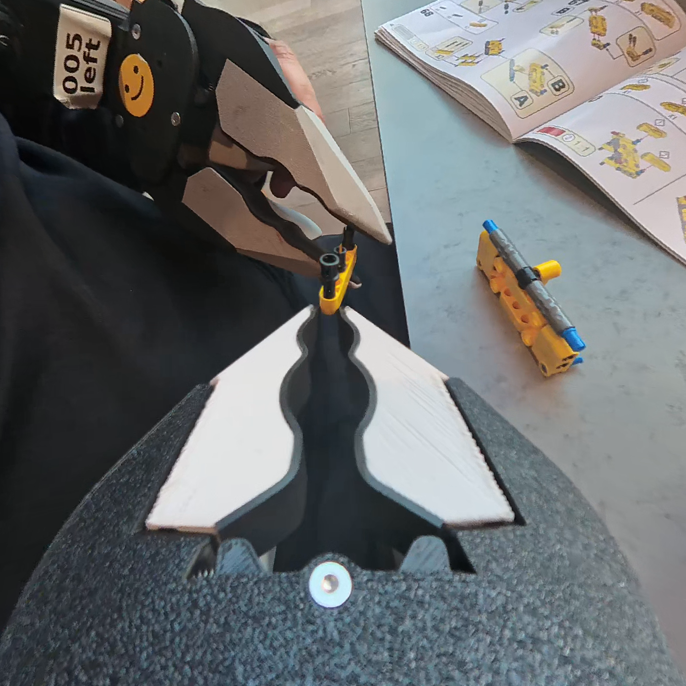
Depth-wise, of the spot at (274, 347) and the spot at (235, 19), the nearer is the spot at (274, 347).
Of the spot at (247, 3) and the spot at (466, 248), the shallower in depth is the spot at (466, 248).
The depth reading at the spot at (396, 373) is 4 inches.
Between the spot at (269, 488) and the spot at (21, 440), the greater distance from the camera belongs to the spot at (21, 440).
